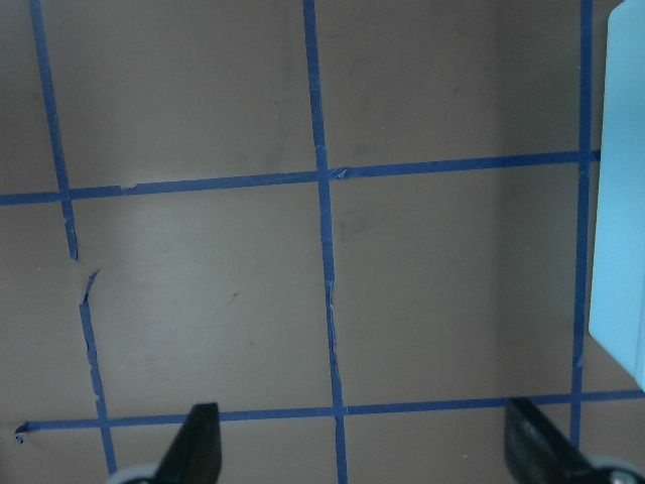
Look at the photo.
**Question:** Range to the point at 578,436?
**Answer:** around 47.8 cm

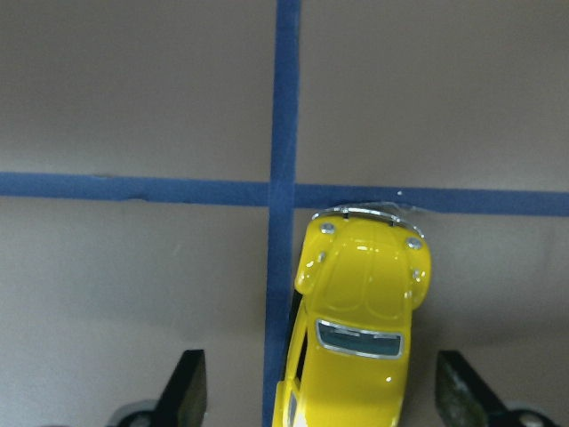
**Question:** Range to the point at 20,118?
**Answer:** around 16.6 cm

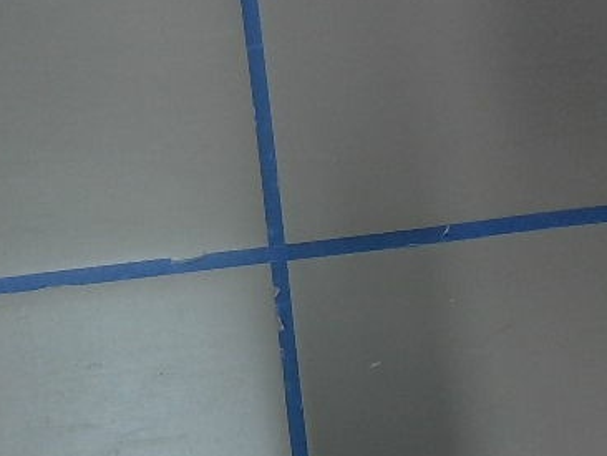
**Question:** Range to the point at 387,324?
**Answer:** around 46.8 cm

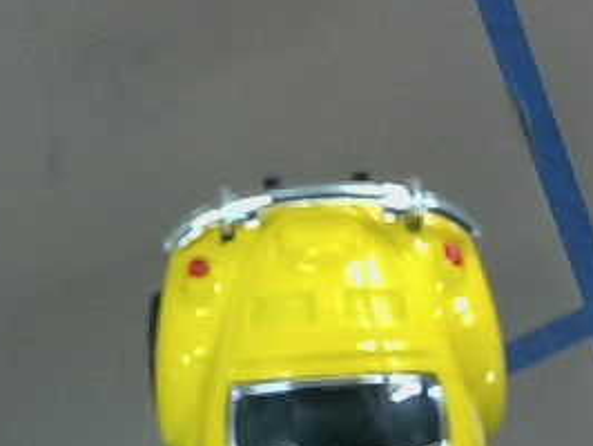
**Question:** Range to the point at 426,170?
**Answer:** around 28.5 cm

